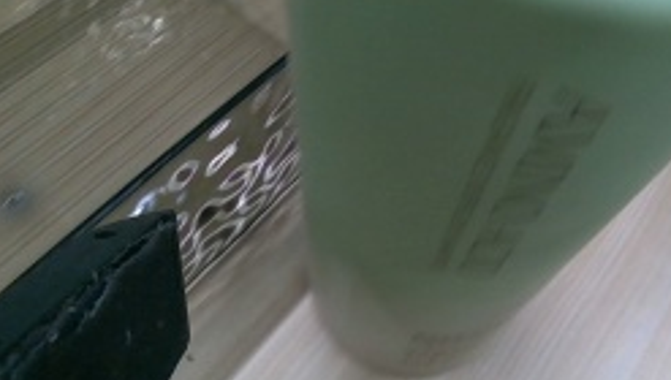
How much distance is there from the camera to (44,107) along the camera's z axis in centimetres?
26.4

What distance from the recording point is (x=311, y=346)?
218 millimetres

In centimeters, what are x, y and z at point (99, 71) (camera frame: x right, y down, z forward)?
(-10.1, -5.1, 27.4)

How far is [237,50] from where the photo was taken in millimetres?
281

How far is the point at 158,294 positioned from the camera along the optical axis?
0.086m

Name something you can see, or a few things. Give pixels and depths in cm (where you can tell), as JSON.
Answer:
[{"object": "bin", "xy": [17, 107], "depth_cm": 26.4}, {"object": "bottle", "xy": [495, 131]}]

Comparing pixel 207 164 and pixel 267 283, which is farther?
pixel 267 283

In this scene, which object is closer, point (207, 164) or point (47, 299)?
point (47, 299)

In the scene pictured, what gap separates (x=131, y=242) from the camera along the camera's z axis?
3.30 inches

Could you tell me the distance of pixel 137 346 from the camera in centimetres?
8.1

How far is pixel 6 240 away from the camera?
0.780 feet

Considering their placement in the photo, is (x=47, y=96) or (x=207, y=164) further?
(x=47, y=96)

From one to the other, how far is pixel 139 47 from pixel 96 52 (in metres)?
0.018

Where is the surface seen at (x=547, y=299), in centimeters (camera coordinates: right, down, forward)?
(8.5, 4.4, 22.6)

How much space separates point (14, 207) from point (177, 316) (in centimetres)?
18.1

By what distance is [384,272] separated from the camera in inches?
5.26

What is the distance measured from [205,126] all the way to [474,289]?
86mm

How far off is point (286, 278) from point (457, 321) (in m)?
0.094
